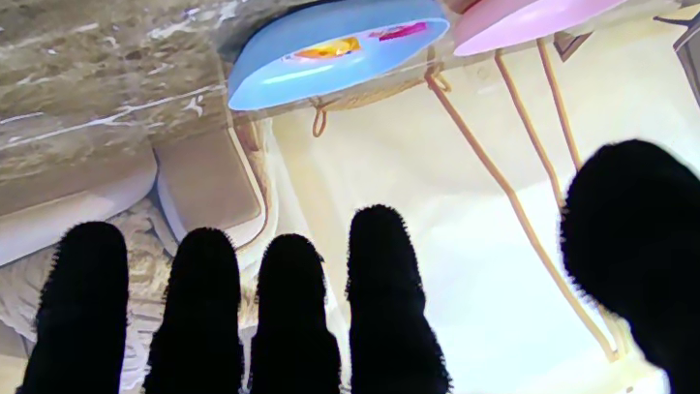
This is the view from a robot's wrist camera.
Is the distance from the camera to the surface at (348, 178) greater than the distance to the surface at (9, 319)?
yes
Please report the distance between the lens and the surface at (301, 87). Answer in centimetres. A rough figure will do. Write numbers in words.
thirty-eight centimetres
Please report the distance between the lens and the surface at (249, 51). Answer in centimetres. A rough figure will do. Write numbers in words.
twenty-nine centimetres
